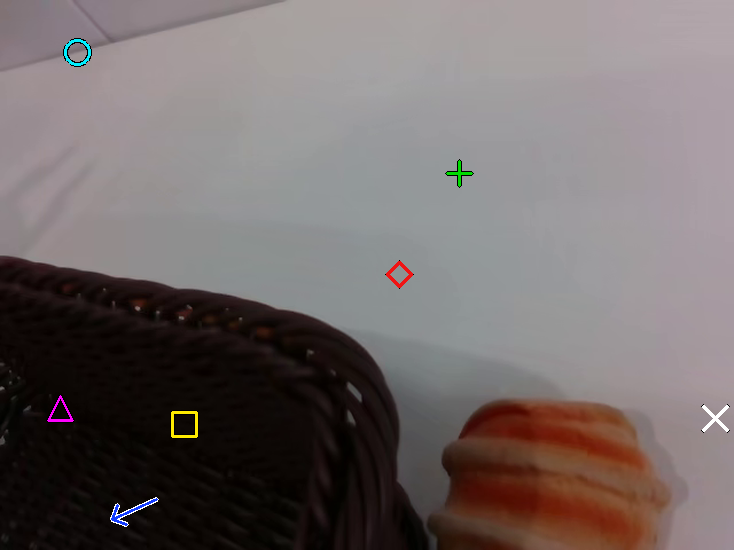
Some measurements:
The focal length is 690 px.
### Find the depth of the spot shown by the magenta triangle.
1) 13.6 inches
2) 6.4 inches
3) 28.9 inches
1

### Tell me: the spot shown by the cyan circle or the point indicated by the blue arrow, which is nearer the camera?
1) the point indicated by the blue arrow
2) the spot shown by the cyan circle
1

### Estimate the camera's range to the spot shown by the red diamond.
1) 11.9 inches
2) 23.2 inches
1

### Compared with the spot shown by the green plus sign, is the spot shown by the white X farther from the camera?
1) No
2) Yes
1

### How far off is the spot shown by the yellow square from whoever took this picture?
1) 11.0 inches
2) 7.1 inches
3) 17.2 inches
1

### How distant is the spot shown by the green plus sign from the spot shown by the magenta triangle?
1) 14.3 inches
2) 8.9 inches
2

